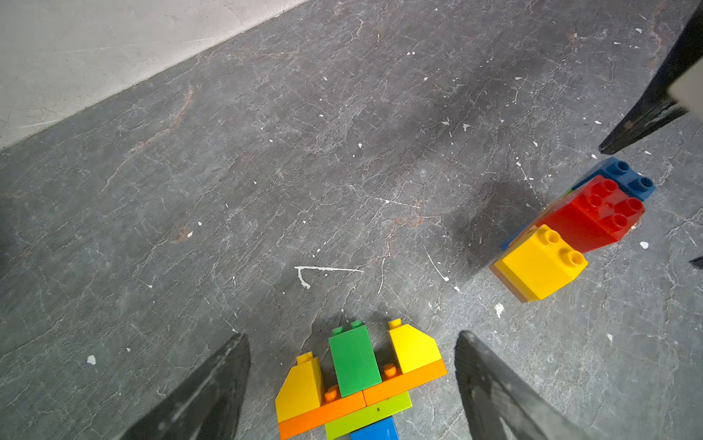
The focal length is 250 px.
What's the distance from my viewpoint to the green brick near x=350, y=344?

Approx. 0.189 m.

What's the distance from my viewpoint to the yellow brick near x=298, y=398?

Approx. 0.177 m.

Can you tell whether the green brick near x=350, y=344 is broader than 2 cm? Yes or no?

Yes.

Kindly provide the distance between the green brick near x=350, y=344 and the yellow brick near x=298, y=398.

Approx. 0.049 m.

